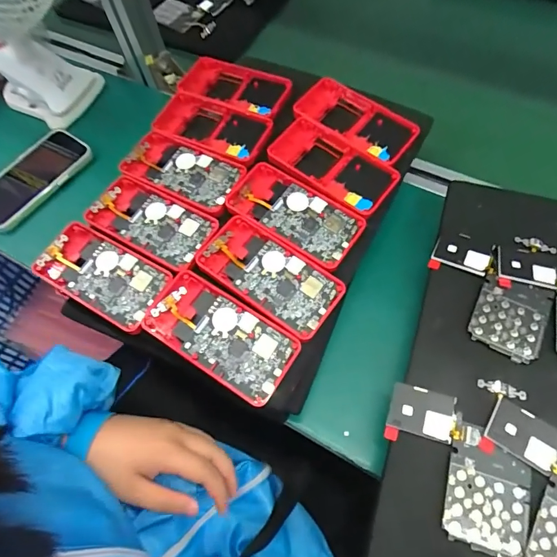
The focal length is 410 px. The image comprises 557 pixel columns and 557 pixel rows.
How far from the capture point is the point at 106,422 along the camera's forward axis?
0.373 meters

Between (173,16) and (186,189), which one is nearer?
(186,189)

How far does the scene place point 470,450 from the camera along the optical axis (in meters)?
0.296

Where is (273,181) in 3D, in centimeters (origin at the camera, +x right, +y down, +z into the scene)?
(-0.5, -9.6, 40.3)

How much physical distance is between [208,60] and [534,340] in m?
0.432

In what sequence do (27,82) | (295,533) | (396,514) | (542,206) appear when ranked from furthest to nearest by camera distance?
(27,82)
(295,533)
(542,206)
(396,514)

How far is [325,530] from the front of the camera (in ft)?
1.527

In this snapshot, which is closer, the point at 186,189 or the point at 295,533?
the point at 186,189

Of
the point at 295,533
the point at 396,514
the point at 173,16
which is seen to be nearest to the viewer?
the point at 396,514

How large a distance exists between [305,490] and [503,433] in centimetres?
25.9

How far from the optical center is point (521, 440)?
0.295 meters

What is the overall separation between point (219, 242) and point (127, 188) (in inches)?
4.82

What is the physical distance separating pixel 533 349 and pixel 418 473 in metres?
0.138

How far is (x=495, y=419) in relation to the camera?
30.3cm

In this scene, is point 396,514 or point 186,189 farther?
point 186,189

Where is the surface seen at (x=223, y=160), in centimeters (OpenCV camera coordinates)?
(-5.5, -11.7, 40.4)

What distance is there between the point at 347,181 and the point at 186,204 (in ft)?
0.513

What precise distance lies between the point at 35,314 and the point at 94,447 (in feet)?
2.769

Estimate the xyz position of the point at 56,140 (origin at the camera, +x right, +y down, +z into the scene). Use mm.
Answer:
(-573, -356, 1052)

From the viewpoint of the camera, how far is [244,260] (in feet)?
1.171

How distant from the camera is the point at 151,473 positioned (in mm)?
350

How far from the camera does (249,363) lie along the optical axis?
12.56 inches

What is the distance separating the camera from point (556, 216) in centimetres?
38.3
